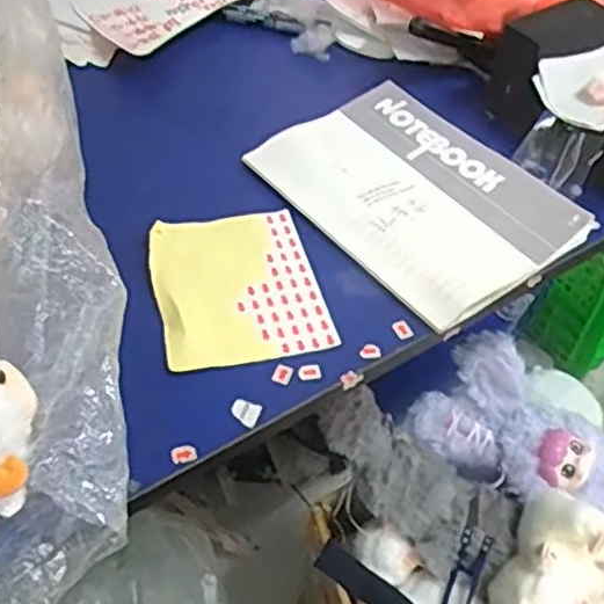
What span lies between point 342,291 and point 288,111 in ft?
0.74

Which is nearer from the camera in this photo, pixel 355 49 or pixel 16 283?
pixel 16 283

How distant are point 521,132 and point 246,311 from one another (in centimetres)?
26.5

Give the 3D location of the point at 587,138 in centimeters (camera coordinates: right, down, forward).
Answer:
(20.5, -11.8, 56.3)

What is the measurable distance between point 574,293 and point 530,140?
21.09 inches

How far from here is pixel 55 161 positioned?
1.413 feet

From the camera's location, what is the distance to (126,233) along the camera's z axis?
1.556 ft

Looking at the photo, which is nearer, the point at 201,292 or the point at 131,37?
the point at 201,292

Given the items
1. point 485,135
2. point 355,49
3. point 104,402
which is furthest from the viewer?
point 355,49

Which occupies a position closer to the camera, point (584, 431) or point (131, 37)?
point (131, 37)

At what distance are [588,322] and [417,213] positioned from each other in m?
0.61

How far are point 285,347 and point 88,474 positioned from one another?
143 mm

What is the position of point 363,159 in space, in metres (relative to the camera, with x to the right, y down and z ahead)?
(0.044, -0.102, 0.559)

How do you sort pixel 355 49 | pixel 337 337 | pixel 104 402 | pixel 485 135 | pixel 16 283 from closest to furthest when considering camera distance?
1. pixel 104 402
2. pixel 16 283
3. pixel 337 337
4. pixel 485 135
5. pixel 355 49

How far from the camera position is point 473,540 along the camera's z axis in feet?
2.20

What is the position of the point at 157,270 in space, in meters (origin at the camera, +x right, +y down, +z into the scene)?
(-0.089, -0.019, 0.476)

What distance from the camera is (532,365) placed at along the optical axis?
1069 millimetres

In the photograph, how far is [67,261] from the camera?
1.317 ft

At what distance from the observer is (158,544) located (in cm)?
67.2

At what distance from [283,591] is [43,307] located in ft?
1.99

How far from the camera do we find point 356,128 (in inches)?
22.91

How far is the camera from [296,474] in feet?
3.23

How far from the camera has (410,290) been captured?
0.47m
